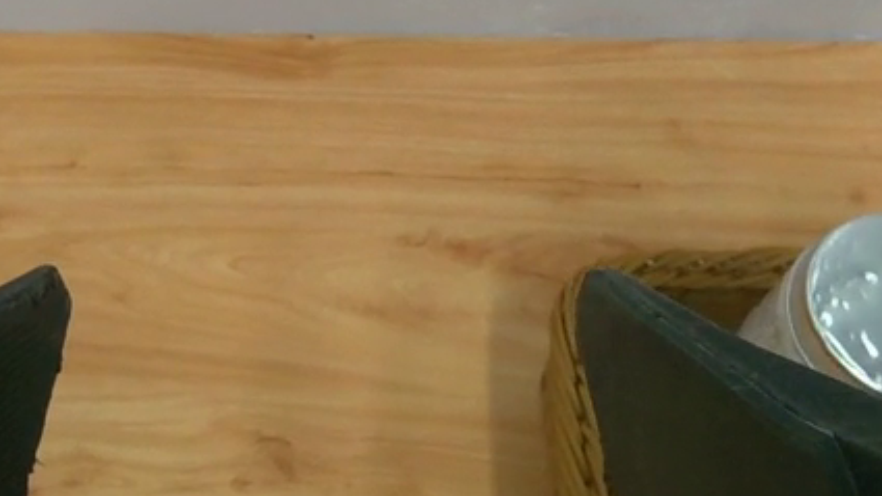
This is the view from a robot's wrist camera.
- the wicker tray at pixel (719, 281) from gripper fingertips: 0.263 meters
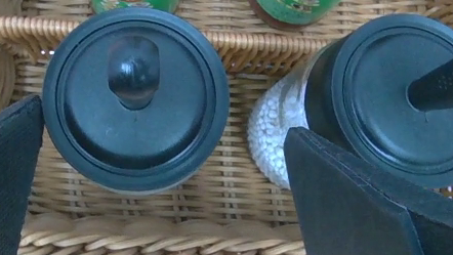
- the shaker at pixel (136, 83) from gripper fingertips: 0.045 meters
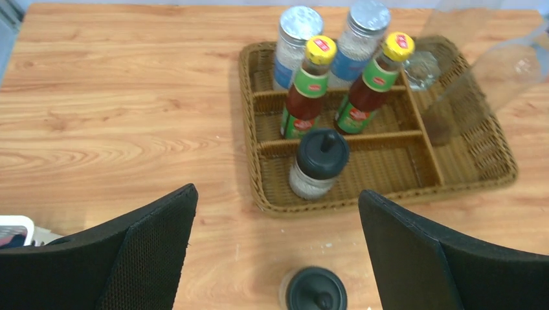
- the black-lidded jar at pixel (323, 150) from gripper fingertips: 0.186 meters
